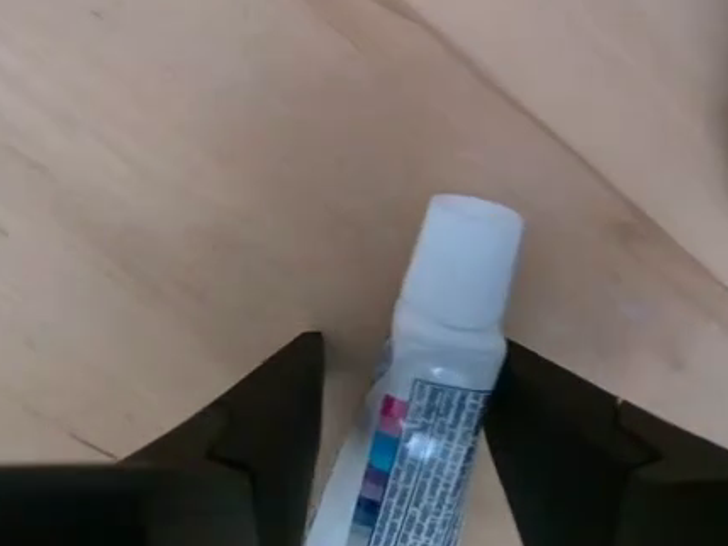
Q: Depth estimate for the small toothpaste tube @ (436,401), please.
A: In camera coordinates, the small toothpaste tube @ (436,401) has a depth of 9.0 cm.
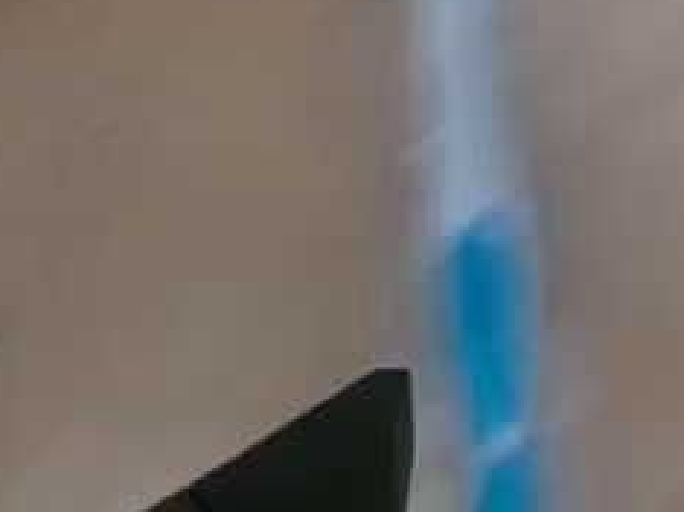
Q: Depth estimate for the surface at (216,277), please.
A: In camera coordinates, the surface at (216,277) has a depth of 13.5 cm.
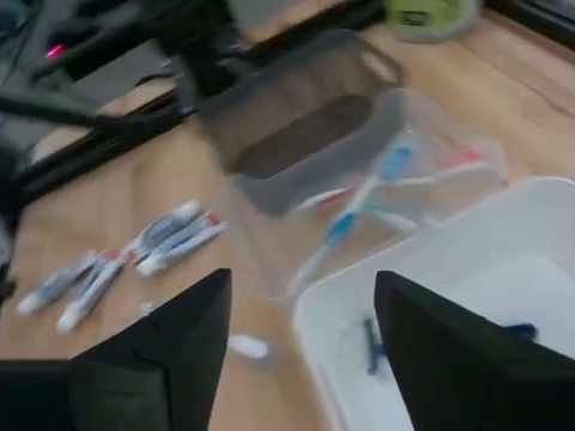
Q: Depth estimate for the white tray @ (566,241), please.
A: In camera coordinates, the white tray @ (566,241) has a depth of 25.3 cm.
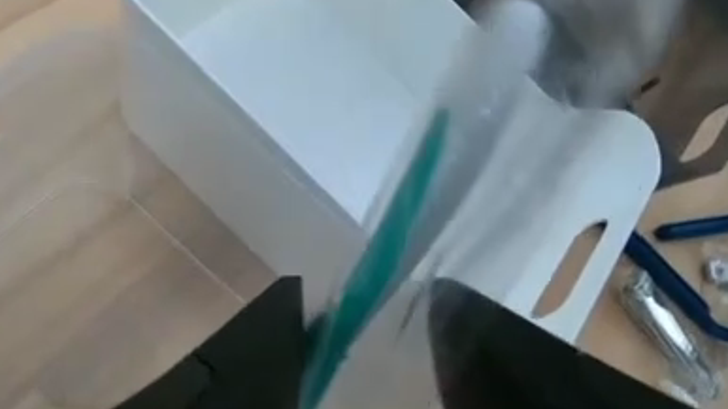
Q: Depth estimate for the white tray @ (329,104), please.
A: In camera coordinates, the white tray @ (329,104) has a depth of 28.2 cm.
